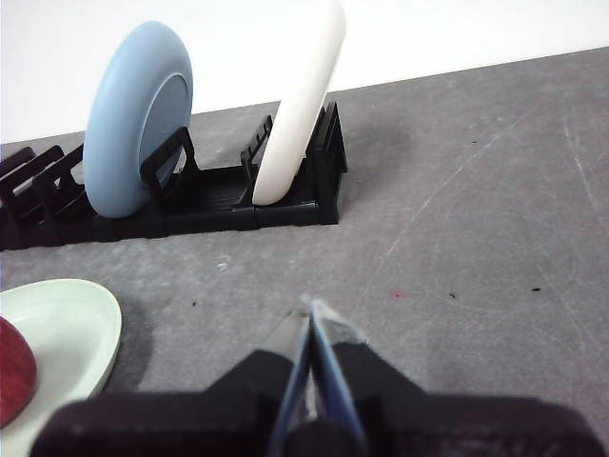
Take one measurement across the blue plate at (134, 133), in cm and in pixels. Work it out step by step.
Actual span ≈ 18.0 cm
Edge pixels: (96, 211), (176, 34)
Apparent span = sqrt((176 - 96)^2 + (211 - 34)^2) = 194 px
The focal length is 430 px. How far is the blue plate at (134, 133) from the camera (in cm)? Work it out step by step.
Distance = focal length * actual span / apparent span = 430 * 18.0 / 194 = 39.9 cm
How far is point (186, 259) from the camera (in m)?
0.40
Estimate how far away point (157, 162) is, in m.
0.42
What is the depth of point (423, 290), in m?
0.30
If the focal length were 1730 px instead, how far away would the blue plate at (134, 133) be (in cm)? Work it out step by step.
Distance = focal length * actual span / apparent span = 1730 * 18.0 / 194 = 160.5 cm
